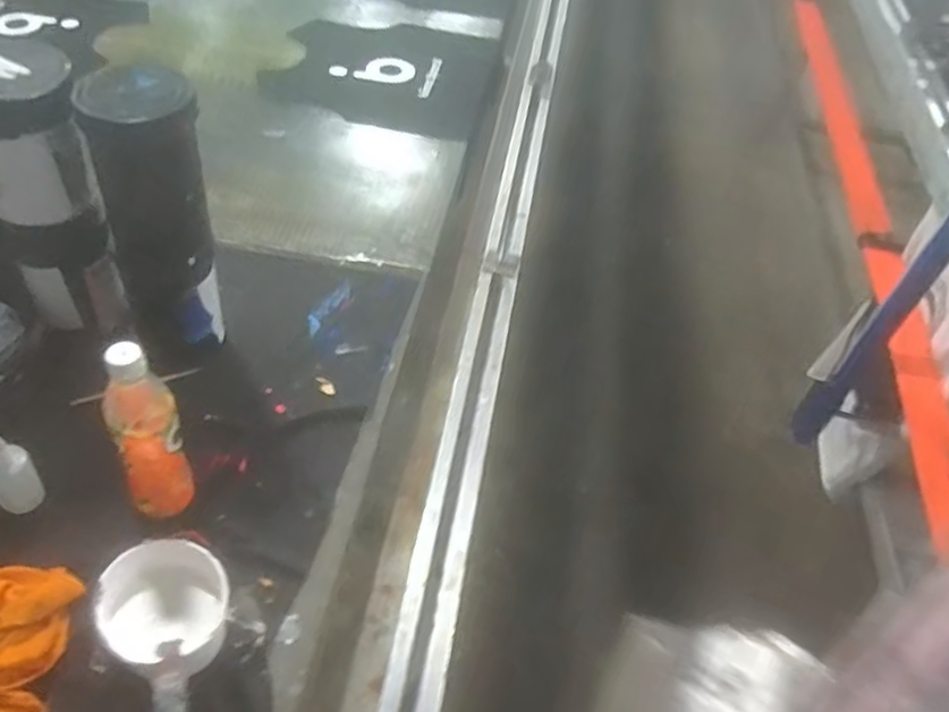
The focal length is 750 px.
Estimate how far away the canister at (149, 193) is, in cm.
81.2
